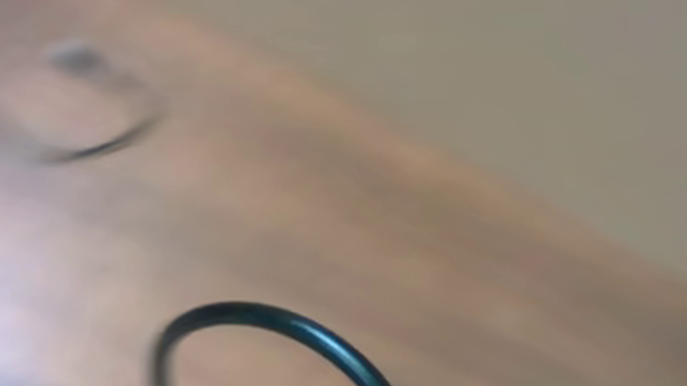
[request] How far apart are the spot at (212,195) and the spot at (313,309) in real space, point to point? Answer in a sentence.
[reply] The vector from the spot at (212,195) to the spot at (313,309) has a length of 13.0 cm.
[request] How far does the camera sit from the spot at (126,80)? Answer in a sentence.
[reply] The camera is separated from the spot at (126,80) by 60.8 cm.
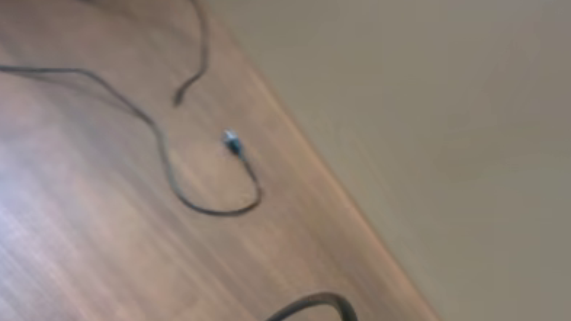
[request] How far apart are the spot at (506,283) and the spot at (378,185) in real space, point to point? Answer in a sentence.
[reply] The vector from the spot at (506,283) to the spot at (378,185) has a length of 22.2 cm.
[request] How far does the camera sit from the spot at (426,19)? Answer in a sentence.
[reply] The camera is separated from the spot at (426,19) by 51.6 cm.
